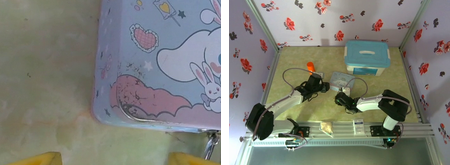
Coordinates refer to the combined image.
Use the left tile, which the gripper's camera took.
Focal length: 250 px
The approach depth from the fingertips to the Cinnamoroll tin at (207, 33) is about 92 millimeters.
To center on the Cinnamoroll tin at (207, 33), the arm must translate right.
